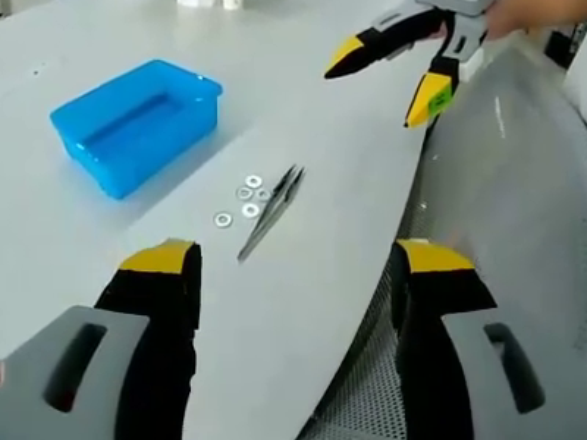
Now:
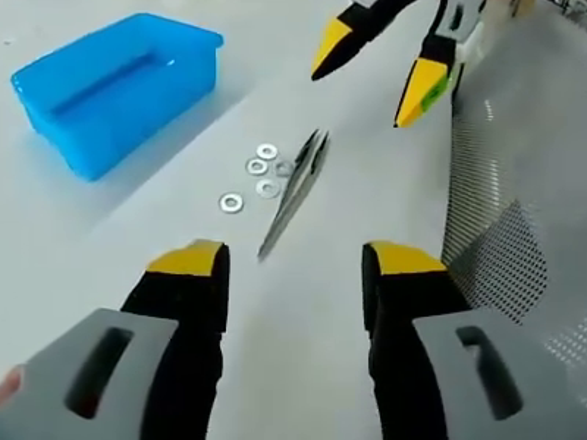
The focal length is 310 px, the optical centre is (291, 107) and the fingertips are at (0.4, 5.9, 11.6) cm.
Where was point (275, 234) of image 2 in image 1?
[251, 245]
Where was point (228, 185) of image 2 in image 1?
[221, 206]
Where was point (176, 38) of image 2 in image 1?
[185, 85]
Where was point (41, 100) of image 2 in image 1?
[75, 132]
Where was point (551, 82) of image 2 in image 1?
[512, 123]
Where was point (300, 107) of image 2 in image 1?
[286, 144]
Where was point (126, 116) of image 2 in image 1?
[145, 150]
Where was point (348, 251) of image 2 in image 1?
[317, 264]
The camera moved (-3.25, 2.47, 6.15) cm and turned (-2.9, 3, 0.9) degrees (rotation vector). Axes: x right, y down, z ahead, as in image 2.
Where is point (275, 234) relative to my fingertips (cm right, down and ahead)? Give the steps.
In image 1: (251, 245)
Lens distortion: too large to triangulate
Estimated depth ≈ 17.6 cm
Right of the camera ≈ -1.0 cm
Down from the camera ≈ 7.7 cm
Offset = (right, down, depth) − fingertips = (-1.0, 7.7, 17.6) − (0.4, 5.9, 11.6) = (-1.4, 1.8, 6.0) cm
If I closed now, would that point be between the fingertips? no
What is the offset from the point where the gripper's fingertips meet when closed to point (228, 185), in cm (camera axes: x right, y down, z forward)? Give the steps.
In image 1: (221, 206)
Lens distortion: too large to triangulate
Estimated depth ≈ 20.2 cm
Right of the camera ≈ -4.3 cm
Down from the camera ≈ 5.3 cm
Offset = (right, down, depth) − fingertips = (-4.3, 5.3, 20.2) − (0.4, 5.9, 11.6) = (-4.7, -0.6, 8.6) cm
If I closed now, would that point be between the fingertips? no
